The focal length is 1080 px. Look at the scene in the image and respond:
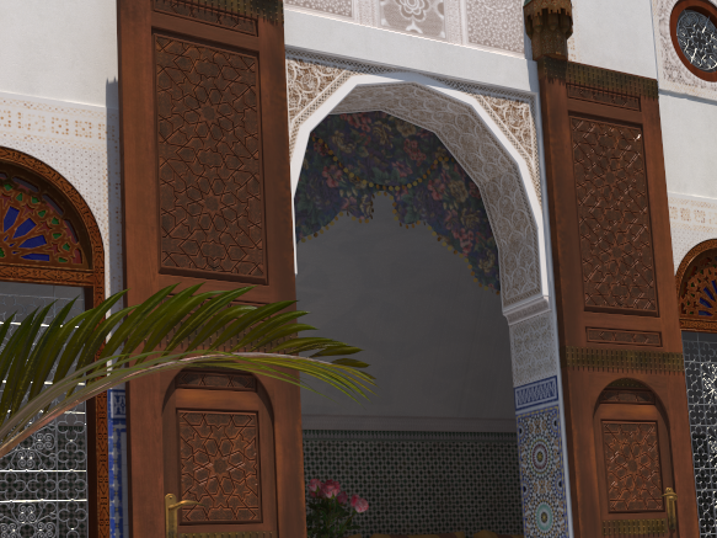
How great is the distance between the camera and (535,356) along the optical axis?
413cm

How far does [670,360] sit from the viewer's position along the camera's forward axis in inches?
165

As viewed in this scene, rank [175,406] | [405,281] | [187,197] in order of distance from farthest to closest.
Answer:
[405,281] > [187,197] > [175,406]

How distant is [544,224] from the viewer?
4.16 m

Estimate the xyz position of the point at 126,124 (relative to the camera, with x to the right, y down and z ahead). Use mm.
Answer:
(-702, -427, 3341)

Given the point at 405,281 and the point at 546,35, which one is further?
the point at 405,281

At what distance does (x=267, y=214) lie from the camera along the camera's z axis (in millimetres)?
3533

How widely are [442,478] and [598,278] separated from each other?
2.54 m

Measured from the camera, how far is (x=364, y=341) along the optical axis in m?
6.34

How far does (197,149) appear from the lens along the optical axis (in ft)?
11.4

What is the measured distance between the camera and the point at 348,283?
6.39 metres

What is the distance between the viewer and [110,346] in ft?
7.85

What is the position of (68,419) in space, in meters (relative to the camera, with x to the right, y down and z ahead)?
(-1.48, 0.76, 5.41)

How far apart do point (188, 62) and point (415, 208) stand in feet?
3.68

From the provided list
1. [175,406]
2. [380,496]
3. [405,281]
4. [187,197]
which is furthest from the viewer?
[405,281]

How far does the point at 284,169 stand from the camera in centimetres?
361

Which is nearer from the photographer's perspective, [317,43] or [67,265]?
[67,265]

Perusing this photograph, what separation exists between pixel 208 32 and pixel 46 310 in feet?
4.79

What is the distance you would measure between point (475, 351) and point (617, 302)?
2575 millimetres

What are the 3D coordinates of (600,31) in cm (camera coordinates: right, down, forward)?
(98, -95, 456)

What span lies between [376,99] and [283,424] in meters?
1.38

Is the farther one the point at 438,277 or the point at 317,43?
the point at 438,277

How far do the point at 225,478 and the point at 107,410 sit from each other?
1.34 ft
